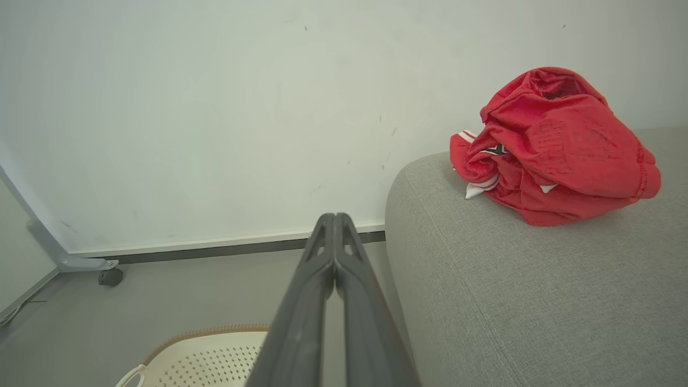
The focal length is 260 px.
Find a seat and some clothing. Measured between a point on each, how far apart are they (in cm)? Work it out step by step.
Seat: at (511, 290), depth ~ 24.9 cm
Clothing: at (553, 145), depth ~ 25.3 cm
Offset across the image ~ 15.0 cm
Depth offset = 25.3 - 24.9 = 0.4 cm
Total distance = sqrt(offset across the image**2 + depth offset**2) = sqrt(15.0**2 + 0.4**2) = 15.0 cm
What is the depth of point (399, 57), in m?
0.574
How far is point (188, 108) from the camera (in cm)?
63.6
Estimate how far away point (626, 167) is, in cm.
23.1
